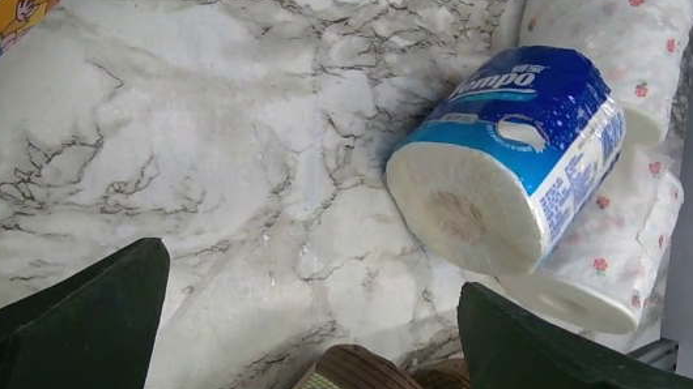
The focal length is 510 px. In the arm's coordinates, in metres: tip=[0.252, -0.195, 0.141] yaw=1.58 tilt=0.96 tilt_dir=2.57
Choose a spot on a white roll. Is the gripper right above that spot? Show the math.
White roll: at (617, 3)
Going straight down, the gripper lands at: (150, 245)
Gap right in the picture ≈ 0.279 m
Gap up in the picture ≈ 0.145 m
Picture right, in the arm's axes = (cos(yaw), sin(yaw)) = (cos(1.58), sin(1.58)) = (-0.009, 1.000)
Picture up, in the arm's axes = (-sin(yaw), cos(yaw)) = (-1.000, -0.009)
Move = gap right × picture right + gap up × picture up = 0.279 × (-0.009, 1.000) + 0.145 × (-1.000, -0.009) = (-0.148, 0.278) m
Goal = tip + move = (0.252, -0.195) + (-0.148, 0.278) = (0.104, 0.083) m
Length of the move = √((-0.148)² + 0.278²) = 0.315 m
Lined up (within 0.02 m)? 0.315 ≥ 0.02, so no
